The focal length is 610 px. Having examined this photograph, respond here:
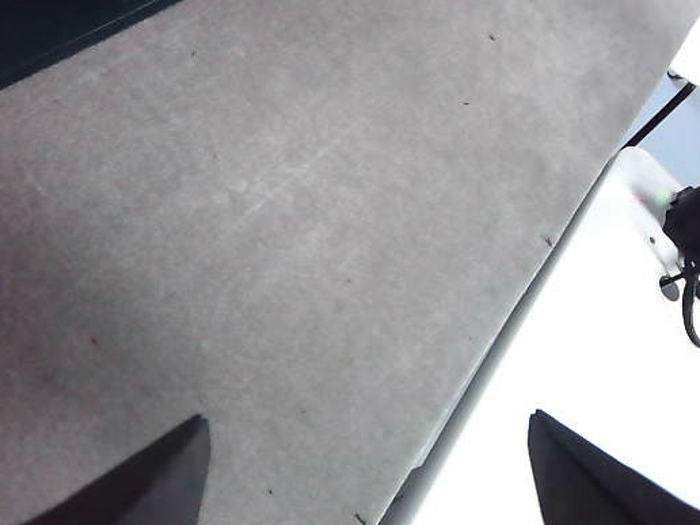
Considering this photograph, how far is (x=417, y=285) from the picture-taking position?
13.38 inches

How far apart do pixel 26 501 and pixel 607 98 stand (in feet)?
1.543

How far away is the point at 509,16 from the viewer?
0.472 m

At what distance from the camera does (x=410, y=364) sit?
12.55 inches

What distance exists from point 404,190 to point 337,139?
0.049 metres

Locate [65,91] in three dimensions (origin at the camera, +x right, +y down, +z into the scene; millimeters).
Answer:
(-130, -78, 291)

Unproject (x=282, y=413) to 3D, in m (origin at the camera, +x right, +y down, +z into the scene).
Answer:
(-0.031, 0.069, 0.280)

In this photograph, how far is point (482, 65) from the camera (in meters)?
0.436

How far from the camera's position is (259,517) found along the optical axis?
0.259 meters

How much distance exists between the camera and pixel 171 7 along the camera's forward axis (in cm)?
33.5

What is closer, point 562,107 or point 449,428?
point 449,428

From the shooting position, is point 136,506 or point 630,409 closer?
point 136,506

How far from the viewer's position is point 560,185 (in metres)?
0.426

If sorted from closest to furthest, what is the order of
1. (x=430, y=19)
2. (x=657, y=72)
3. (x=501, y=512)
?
(x=501, y=512), (x=430, y=19), (x=657, y=72)

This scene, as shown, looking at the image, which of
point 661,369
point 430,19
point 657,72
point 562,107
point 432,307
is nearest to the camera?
point 432,307

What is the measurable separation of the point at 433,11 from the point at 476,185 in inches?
5.28

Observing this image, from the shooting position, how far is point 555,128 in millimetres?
447

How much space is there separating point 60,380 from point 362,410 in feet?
0.436

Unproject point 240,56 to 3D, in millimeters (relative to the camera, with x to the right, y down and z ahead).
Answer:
(-59, -112, 343)

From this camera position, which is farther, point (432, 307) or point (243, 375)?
point (432, 307)

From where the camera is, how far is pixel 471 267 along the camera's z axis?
0.362 metres

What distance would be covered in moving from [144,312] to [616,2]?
50.2cm

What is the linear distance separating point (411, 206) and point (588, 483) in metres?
0.276
